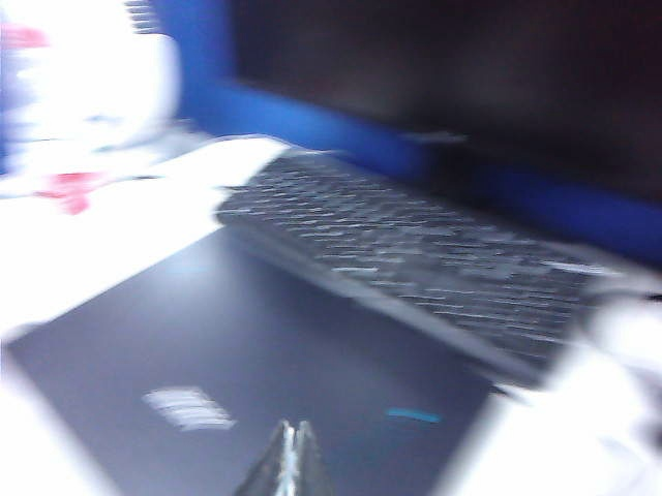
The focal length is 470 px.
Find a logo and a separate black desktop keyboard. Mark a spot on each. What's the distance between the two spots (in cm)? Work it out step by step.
Logo: at (184, 407), depth ≈ 33.8 cm
Separate black desktop keyboard: at (500, 293), depth ≈ 43.5 cm
Difference in the image plane ≈ 26.9 cm
Depth difference = 43.5 - 33.8 = 9.7 cm
Distance = √(difference in the image plane² + depth difference²) = √(26.9² + 9.7²) = 28.6 cm
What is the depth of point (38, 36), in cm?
44.6
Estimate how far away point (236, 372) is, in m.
0.363
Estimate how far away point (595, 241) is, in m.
0.555
